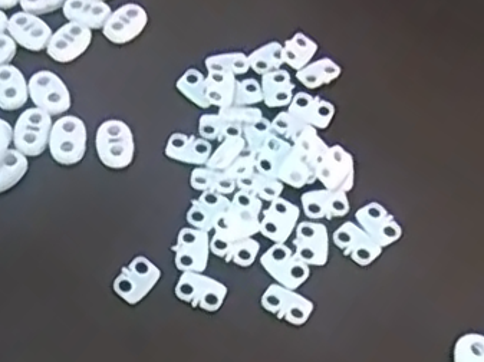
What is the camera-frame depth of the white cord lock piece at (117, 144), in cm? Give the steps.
Edges: (114, 119), (114, 169)
Physical span parallel to the image plane ≈ 2.1 cm
Span in pixels = 169 - 119 = 50 px
Focal length ≈ 860 px
Distance from the camera = focal length * physical span / span in pixels = 860 * 2.1 / 50 = 36.1 cm
